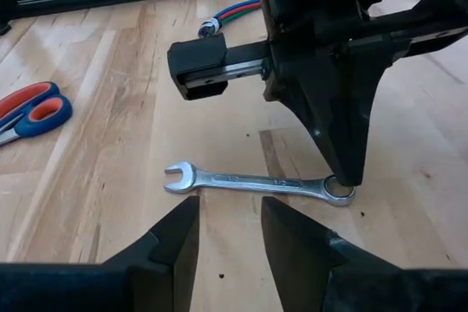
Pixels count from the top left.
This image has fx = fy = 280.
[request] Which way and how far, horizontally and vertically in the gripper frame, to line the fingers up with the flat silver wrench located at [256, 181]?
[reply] Move 1.0 inches right and 1.1 inches down.
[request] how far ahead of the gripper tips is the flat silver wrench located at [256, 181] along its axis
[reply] Around 3.2 inches forward.
